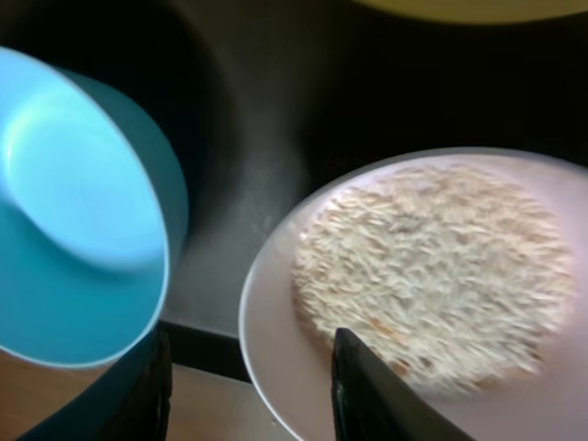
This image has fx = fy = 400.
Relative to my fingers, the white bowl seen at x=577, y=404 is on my right.
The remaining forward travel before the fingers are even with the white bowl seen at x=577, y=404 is 2.2 centimetres.
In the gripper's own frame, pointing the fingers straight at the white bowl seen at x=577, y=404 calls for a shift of 10.9 centimetres to the right and 3.9 centimetres down.
